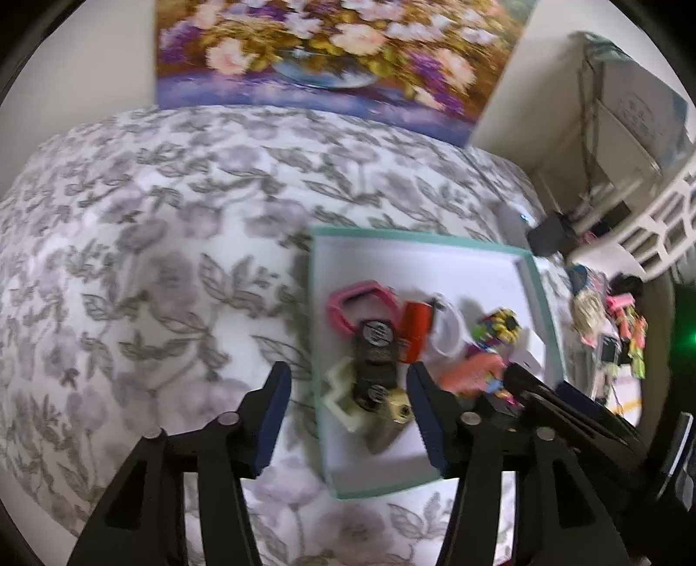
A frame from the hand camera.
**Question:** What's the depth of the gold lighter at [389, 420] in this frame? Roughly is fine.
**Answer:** Roughly 15 cm from the viewpoint.

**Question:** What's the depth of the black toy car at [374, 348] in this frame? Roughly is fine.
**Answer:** Roughly 19 cm from the viewpoint.

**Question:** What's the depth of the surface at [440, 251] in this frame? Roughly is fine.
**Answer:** Roughly 29 cm from the viewpoint.

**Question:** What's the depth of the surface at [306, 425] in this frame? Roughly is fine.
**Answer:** Roughly 20 cm from the viewpoint.

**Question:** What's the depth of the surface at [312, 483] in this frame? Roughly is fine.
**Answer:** Roughly 18 cm from the viewpoint.

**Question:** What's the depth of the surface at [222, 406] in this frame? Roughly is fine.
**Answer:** Roughly 19 cm from the viewpoint.

